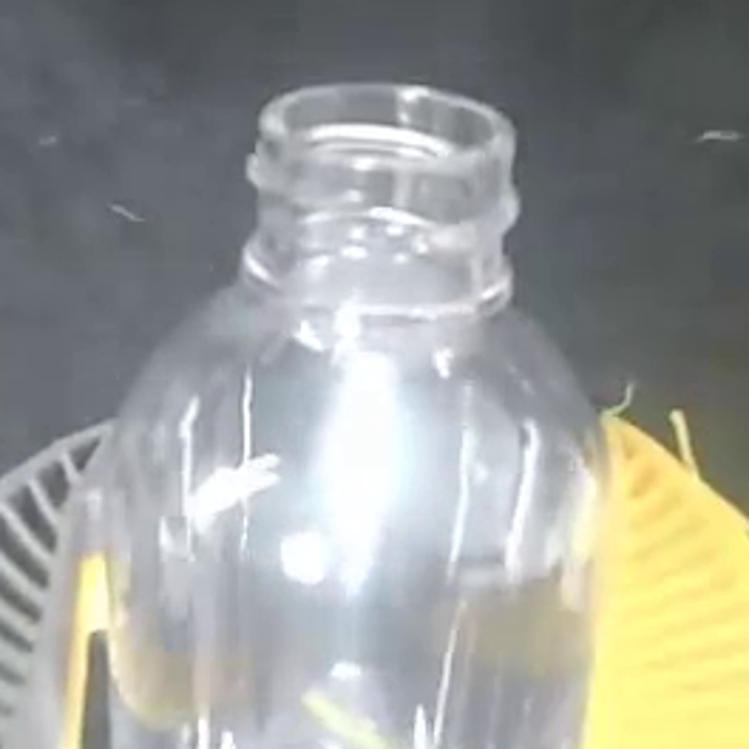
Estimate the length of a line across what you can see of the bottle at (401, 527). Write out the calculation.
Actual size ≈ 4.2 cm
Opposite edges: (95, 527), (591, 527)
Apparent size = 591 − 95 = 496 px
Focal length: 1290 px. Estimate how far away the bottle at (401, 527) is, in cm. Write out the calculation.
Depth = focal length × actual size ÷ apparent size = 1290 × 4.2 ÷ 496 = 10.9 cm
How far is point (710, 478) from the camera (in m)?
0.20
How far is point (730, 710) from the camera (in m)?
0.09
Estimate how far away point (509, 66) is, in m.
0.16
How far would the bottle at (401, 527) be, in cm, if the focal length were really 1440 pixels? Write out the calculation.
Depth = focal length × actual size ÷ apparent size = 1440 × 4.2 ÷ 496 = 12.2 cm
